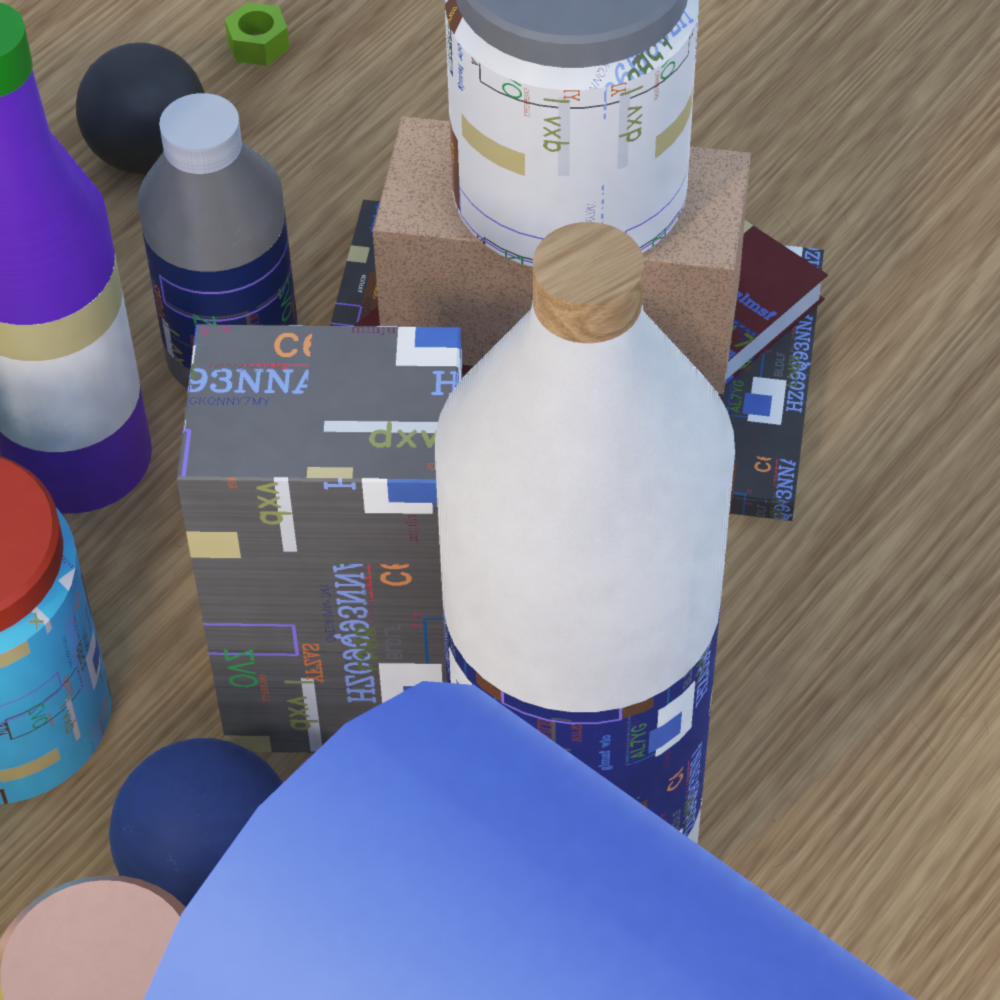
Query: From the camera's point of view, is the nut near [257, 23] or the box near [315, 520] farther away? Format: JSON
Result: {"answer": "nut"}
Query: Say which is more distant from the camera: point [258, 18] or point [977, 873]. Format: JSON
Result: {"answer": "point [258, 18]"}
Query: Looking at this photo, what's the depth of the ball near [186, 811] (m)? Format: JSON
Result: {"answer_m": 0.885}
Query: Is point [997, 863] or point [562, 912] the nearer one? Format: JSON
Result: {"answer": "point [562, 912]"}
